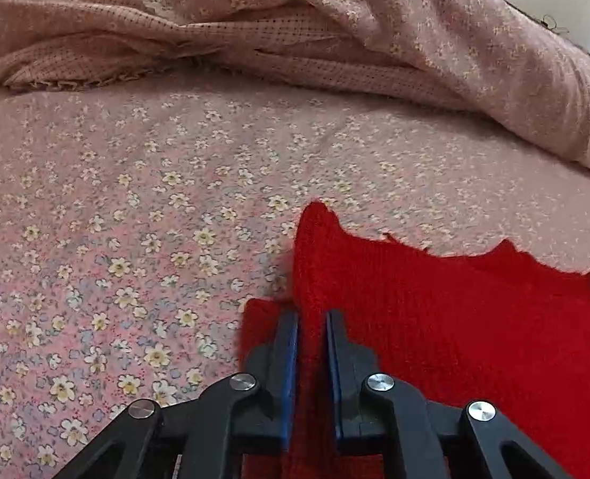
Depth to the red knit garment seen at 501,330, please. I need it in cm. Roughly 15.3 centimeters.
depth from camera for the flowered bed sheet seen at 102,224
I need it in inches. Somewhere near 6.3 inches.
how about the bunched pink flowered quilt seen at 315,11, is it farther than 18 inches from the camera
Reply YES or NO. NO
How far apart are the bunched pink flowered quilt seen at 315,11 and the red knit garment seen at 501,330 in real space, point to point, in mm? About 270 millimeters, straight-line.
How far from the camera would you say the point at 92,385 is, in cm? 10.8 centimeters or so.
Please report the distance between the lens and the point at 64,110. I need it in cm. Approximately 21.0 centimeters.
